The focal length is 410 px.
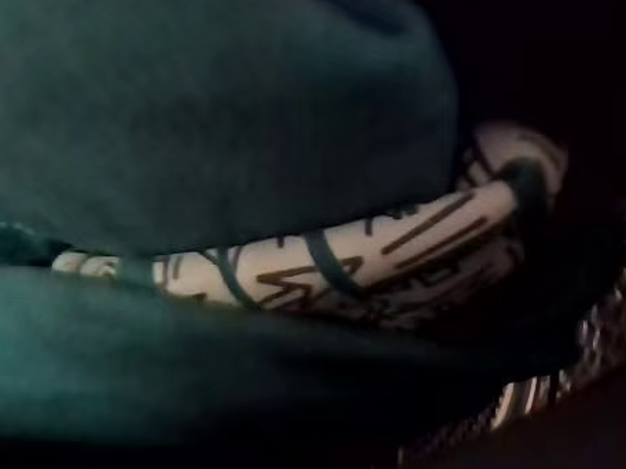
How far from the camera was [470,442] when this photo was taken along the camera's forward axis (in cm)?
4.1

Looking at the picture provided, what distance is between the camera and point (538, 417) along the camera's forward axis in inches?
1.44

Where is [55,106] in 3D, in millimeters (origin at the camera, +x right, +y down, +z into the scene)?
(-27, -14, 48)

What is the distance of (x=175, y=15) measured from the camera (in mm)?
44

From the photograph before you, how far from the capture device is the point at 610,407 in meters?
0.035

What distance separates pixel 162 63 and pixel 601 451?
55 millimetres

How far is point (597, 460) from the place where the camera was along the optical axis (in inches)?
1.20

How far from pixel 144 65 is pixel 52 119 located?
12 mm

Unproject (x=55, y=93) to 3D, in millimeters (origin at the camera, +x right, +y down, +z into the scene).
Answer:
(-27, -15, 48)

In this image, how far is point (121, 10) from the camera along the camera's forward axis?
44 mm

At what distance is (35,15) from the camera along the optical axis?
0.147ft

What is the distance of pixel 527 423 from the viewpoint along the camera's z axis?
37 mm

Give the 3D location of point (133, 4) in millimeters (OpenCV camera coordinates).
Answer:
(-17, -22, 44)

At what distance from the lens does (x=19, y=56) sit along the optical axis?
46mm
